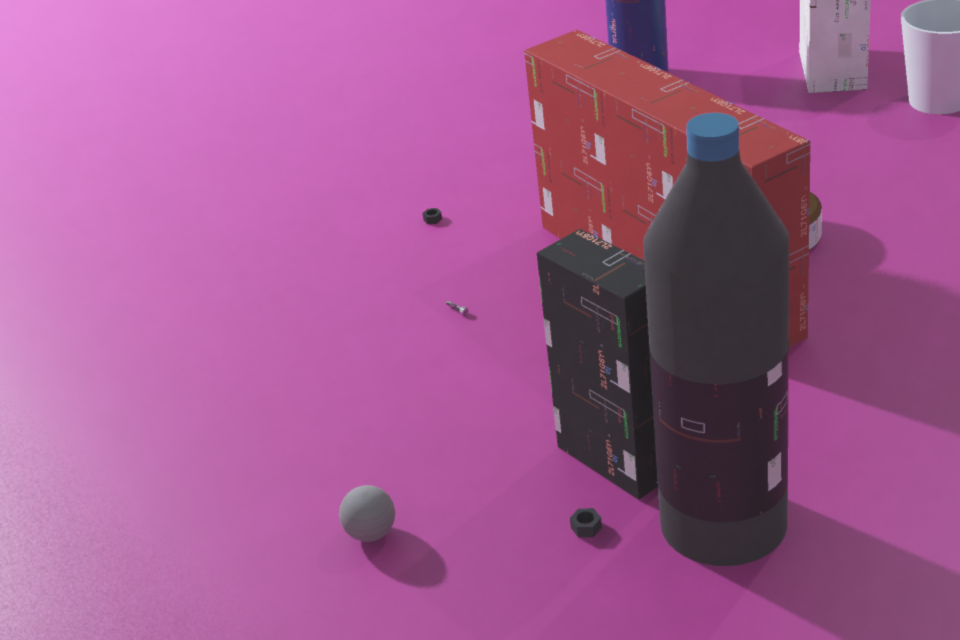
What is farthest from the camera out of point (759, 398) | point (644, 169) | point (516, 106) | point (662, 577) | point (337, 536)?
point (516, 106)

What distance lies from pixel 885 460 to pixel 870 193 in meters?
0.378

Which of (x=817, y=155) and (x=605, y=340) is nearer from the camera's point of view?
(x=605, y=340)

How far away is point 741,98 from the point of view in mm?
1552

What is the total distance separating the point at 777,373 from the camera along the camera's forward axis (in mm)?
925

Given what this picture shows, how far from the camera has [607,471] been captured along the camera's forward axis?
1079 mm

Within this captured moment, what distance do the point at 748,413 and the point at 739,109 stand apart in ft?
1.029

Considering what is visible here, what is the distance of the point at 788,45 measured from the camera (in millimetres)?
1642

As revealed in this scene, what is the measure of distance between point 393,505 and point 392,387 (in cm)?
17.3

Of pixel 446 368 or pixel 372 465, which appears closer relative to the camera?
pixel 372 465

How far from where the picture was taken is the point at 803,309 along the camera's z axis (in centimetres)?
117.8

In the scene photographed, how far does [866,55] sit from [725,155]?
728mm

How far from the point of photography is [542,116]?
4.268 ft

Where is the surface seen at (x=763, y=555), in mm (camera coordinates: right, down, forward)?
(192, 159, 1002)

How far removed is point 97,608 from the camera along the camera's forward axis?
1.035 metres

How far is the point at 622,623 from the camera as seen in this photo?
968mm

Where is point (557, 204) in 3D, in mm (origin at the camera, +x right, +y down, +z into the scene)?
(70, -105, 1342)
